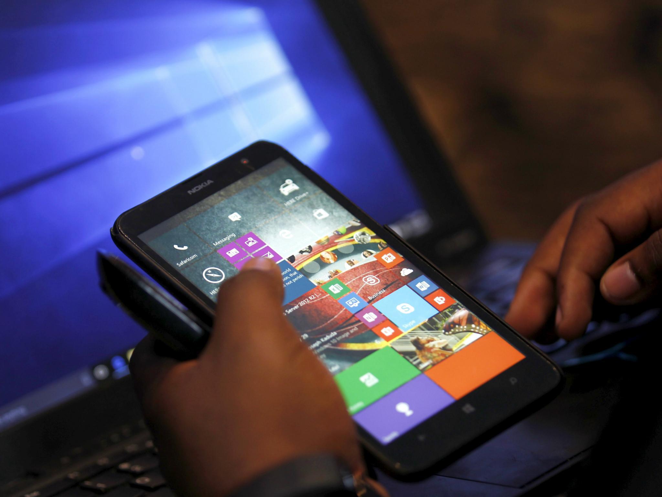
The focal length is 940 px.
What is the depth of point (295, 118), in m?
0.532
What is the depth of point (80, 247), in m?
0.462
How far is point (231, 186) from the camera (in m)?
0.404
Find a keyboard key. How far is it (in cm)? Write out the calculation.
Position in the image: (140, 464)
Edges: (117, 469), (158, 460)
Size in pixels = √((158 - 117)² + (469 - 460)²) = 42 px
Actual size ≈ 1.8 cm
Distance from the camera = focal length · actual size / size in pixels = 940 · 1.8 / 42 = 40.3 cm
